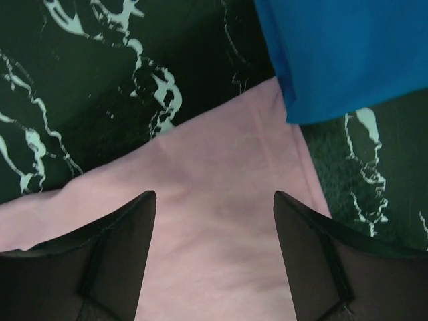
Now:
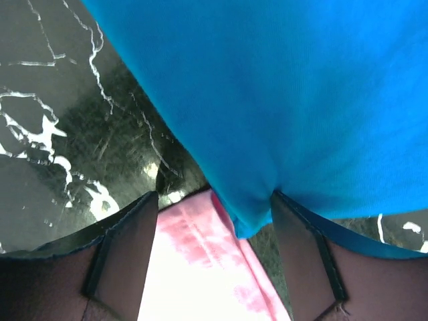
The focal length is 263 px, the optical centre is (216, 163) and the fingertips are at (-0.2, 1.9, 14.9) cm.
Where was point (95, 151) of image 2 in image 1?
[168, 33]
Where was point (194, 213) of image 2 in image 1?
[256, 103]
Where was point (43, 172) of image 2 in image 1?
[114, 56]
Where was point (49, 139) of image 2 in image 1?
[127, 19]
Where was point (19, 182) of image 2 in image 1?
[89, 67]
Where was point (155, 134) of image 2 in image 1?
[229, 16]
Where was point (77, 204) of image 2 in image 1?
[141, 94]
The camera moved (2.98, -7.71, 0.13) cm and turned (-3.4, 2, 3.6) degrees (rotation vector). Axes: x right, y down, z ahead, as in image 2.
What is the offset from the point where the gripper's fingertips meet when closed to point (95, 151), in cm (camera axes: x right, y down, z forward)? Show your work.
Match in image 1: (168, 33)
Lens distortion: small
Without the rotation = (168, 33) rotated by (3.4, -2, -3.6) degrees = (148, 16)
Disparity in y = 16 - 151 = -135 px
Pixels from centre = 16 - 163 = -147 px
Depth = (focal length * move down - pixels from centre * move ahead) / disparity = (263 * (-7.71) - (-147) * 0.13) / (-135) = (-2027.73 - (-19.11)) / (-135) = -2008.62 / (-135) = 14.9 cm
Right of the camera = (x - centre x) * depth / focal length = (95 - 216) * 14.9 / 263 = -6.9 cm
Down from the camera = (y - centre y) * depth / focal length = (151 - 163) * 14.9 / 263 = -0.7 cm
Offset = (right, down, depth) - fingertips = (-6.9, -0.7, 14.9) - (-0.2, 1.9, 14.9) = (-6.7, -2.6, 0.0) cm
Would the fingertips close on that exact spot? no
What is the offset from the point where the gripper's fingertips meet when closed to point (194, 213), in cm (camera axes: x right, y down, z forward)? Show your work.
Match in image 1: (256, 103)
Lens distortion: small
Without the rotation = (256, 103) rotated by (3.4, -2, -3.6) degrees = (243, 85)
Disparity in y = 85 - 213 = -128 px
Pixels from centre = 85 - 163 = -78 px
Depth = (focal length * move down - pixels from centre * move ahead) / disparity = (263 * (-7.71) - (-78) * 0.13) / (-128) = (-2027.73 - (-10.14)) / (-128) = -2017.59 / (-128) = 15.8 cm
Right of the camera = (x - centre x) * depth / focal length = (194 - 216) * 15.8 / 263 = -1.3 cm
Down from the camera = (y - centre y) * depth / focal length = (213 - 163) * 15.8 / 263 = 3.0 cm
Offset = (right, down, depth) - fingertips = (-1.3, 3.0, 15.8) - (-0.2, 1.9, 14.9) = (-1.1, 1.1, 0.9) cm
Would the fingertips close on that exact spot? maybe
